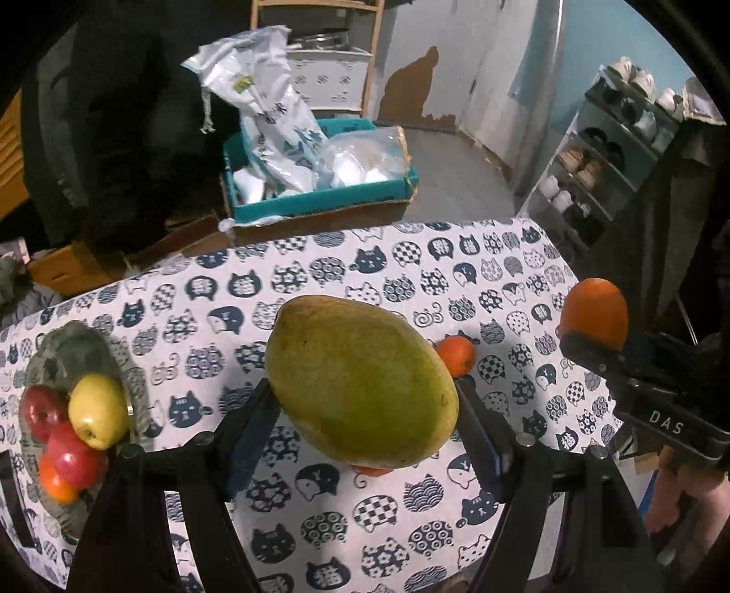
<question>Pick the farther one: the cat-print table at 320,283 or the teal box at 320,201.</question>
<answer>The teal box.</answer>
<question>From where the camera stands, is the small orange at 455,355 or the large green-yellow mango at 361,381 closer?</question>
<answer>The large green-yellow mango.</answer>
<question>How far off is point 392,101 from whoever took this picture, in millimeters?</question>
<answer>About 1298 millimeters.</answer>
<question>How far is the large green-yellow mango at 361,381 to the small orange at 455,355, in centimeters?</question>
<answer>About 21.2 centimeters.</answer>
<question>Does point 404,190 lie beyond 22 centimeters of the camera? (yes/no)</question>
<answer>Yes.</answer>
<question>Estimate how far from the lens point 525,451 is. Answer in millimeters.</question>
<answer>About 65 millimeters.</answer>
